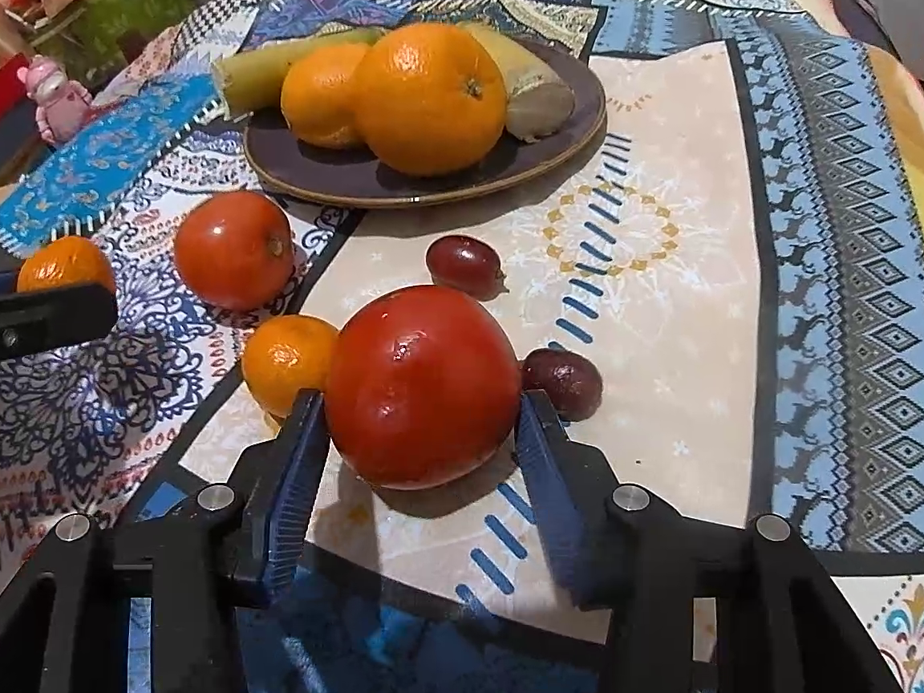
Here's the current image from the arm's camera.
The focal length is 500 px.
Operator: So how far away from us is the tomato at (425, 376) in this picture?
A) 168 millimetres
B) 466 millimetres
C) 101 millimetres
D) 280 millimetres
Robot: C) 101 millimetres
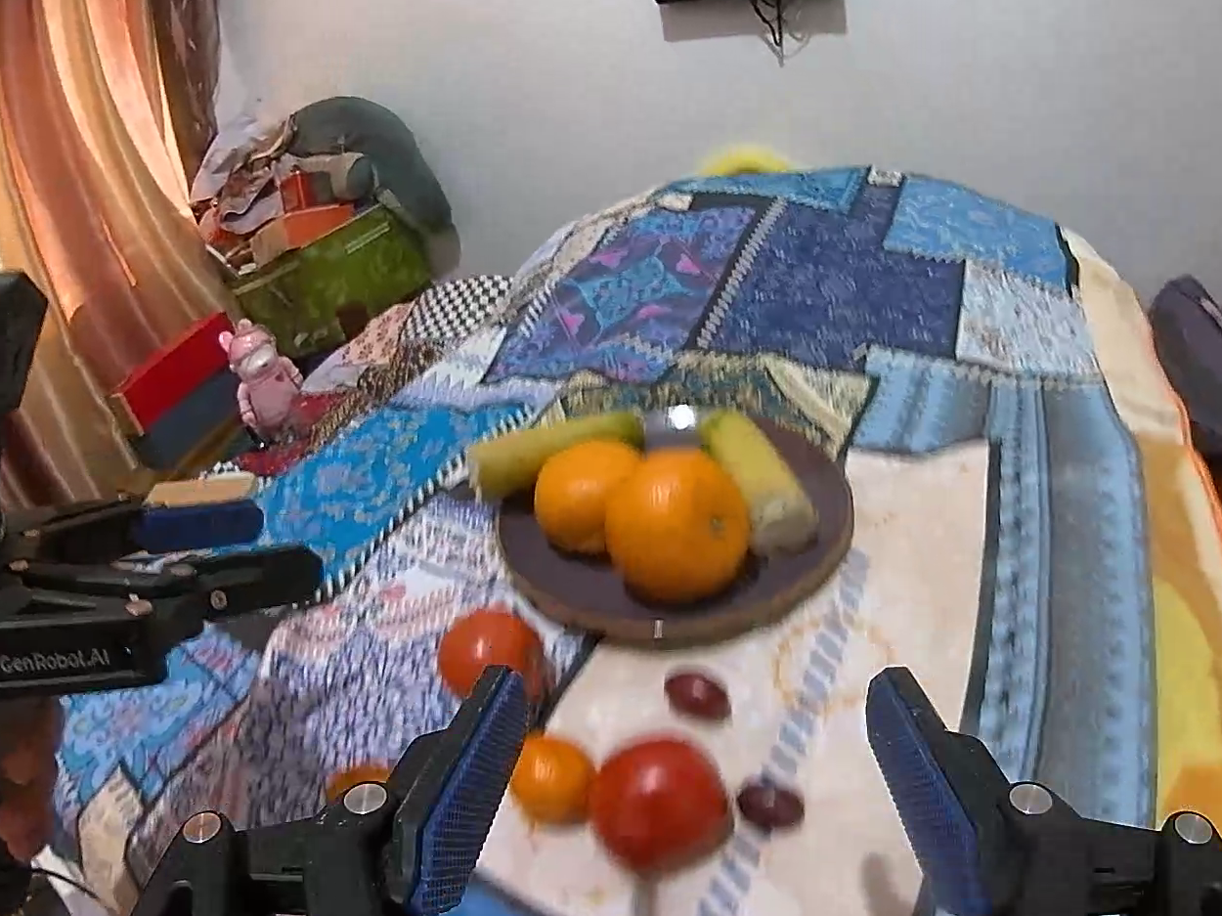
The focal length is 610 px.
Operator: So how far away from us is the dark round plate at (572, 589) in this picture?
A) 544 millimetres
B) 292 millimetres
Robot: B) 292 millimetres
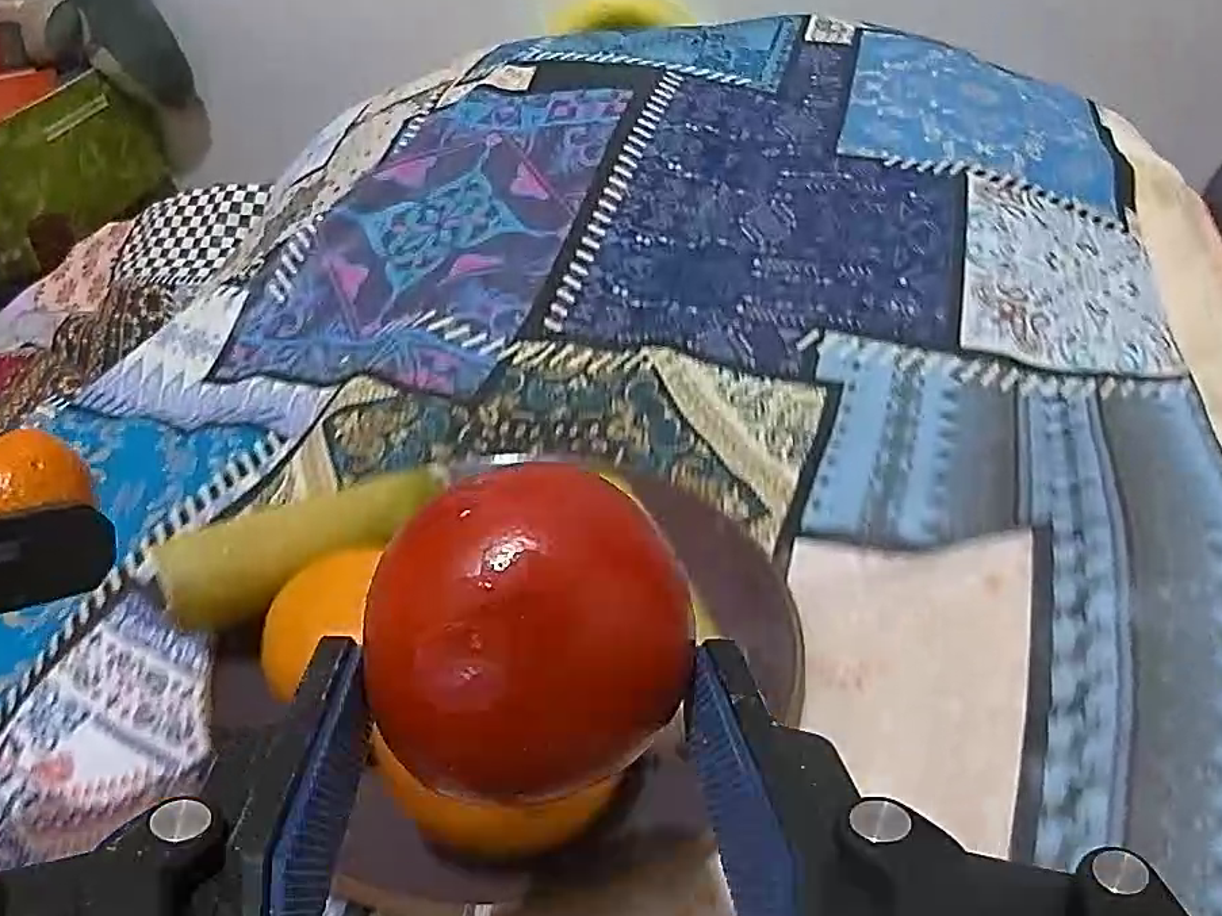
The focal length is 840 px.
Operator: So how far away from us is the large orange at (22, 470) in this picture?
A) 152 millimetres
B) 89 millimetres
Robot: A) 152 millimetres
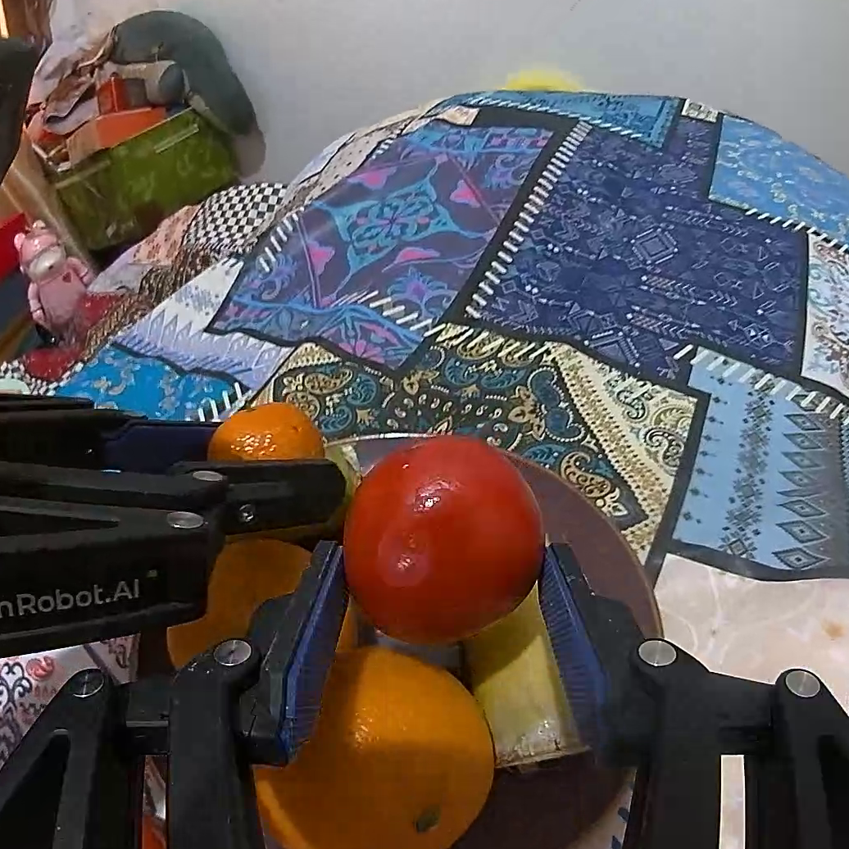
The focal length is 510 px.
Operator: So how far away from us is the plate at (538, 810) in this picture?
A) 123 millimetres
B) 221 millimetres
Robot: A) 123 millimetres
